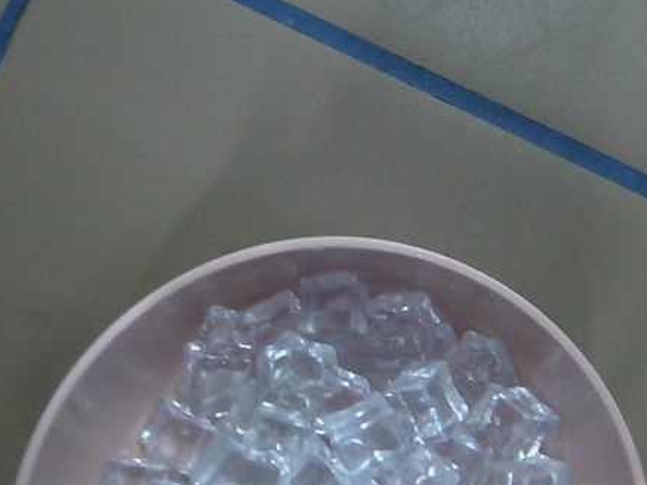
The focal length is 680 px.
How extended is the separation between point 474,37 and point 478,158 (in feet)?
0.18

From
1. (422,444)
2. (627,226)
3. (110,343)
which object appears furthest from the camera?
(627,226)

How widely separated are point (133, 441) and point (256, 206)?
0.367 feet

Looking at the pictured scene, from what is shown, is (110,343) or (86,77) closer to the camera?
(110,343)

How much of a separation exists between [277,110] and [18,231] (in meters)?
0.13

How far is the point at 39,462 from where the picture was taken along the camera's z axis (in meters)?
0.22

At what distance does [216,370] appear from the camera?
26.9 centimetres

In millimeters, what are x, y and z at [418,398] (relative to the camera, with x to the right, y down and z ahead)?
(36, 59, 260)

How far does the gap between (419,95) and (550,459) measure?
165mm

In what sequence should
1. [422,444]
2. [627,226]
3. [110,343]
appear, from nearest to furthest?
[110,343], [422,444], [627,226]

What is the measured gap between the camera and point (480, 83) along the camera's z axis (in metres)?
0.31

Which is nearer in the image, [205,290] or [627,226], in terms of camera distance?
[205,290]

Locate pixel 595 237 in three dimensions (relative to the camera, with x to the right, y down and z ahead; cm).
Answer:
(12.6, -0.2, 31.1)

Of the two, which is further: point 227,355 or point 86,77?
point 86,77

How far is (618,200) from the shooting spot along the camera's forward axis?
31.1cm

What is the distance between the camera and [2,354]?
315 mm

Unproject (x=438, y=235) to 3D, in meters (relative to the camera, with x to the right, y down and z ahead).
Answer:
(0.053, -0.003, 0.312)

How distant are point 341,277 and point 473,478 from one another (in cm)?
9.1

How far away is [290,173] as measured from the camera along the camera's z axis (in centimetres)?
31.3

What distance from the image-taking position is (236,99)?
0.31m

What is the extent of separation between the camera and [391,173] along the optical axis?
0.31m

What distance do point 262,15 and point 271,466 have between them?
19.6 cm

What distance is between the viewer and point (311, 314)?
0.868 feet
